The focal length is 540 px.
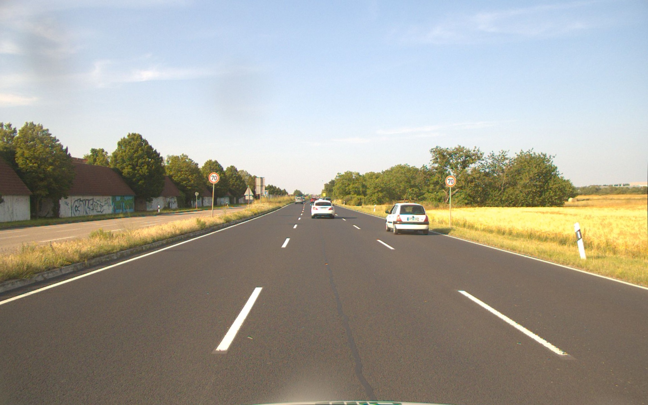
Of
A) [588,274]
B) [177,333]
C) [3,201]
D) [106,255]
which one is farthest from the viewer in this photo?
[3,201]

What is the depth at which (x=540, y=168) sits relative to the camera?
7012cm

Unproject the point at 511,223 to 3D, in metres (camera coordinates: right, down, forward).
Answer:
(9.81, 1.27, 29.34)

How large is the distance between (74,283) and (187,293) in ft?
8.08

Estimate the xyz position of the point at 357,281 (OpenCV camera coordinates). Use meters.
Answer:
(0.53, 1.49, 10.34)

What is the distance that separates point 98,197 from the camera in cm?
7080

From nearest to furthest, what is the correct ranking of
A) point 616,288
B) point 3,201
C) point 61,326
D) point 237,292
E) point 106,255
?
point 61,326
point 237,292
point 616,288
point 106,255
point 3,201

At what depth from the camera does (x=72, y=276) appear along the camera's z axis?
1066 centimetres

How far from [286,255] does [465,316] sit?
27.3 ft

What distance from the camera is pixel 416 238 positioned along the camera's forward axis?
22.1 m

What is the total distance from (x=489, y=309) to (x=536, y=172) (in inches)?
2676

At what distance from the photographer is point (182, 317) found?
7.15 metres

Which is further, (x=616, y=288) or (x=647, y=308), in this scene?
(x=616, y=288)

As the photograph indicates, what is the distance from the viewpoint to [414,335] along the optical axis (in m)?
6.28

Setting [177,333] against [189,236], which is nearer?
[177,333]

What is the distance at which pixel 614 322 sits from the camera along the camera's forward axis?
7049 mm

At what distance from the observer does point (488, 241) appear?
65.2ft

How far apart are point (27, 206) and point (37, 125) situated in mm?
8586

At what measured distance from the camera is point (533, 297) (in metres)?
8.79

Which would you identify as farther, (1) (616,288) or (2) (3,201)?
(2) (3,201)

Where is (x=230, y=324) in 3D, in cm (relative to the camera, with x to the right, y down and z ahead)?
(-121, 146, 667)

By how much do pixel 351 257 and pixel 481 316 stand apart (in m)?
7.50

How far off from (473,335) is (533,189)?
68.3 metres
